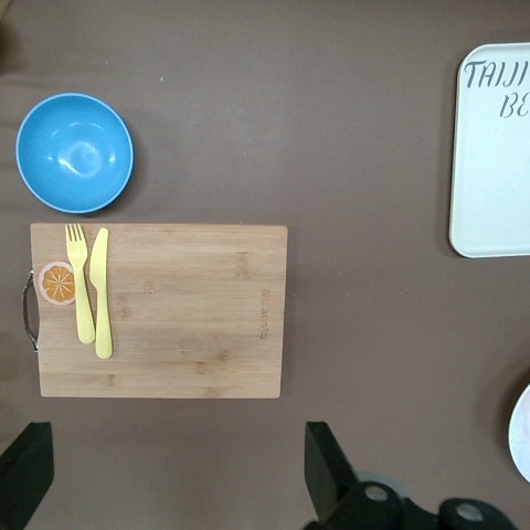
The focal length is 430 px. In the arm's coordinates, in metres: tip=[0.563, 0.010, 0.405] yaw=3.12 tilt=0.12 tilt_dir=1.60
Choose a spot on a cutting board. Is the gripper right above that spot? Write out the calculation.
Cutting board: at (160, 309)
Where the gripper would land: (196, 255)
Offset right in the image ≈ -0.048 m
Offset up in the image ≈ -0.071 m
Image right, in the arm's axes = (cos(yaw), sin(yaw)) = (cos(3.12), sin(3.12)) = (-1.000, 0.022)
Image up, in the arm's axes = (-sin(yaw), cos(yaw)) = (-0.022, -1.000)
Move = offset right · image right + offset up · image up = -0.048 · (-1.000, 0.022) + (-0.071) · (-0.022, -1.000) = (0.050, 0.070) m
Target = tip + move = (0.563, 0.010) + (0.050, 0.070) = (0.613, 0.080) m
Distance to move = √(0.050² + 0.070²) = 0.086 m
Lined up (within 0.02 m)? 0.086 ≥ 0.02, so no
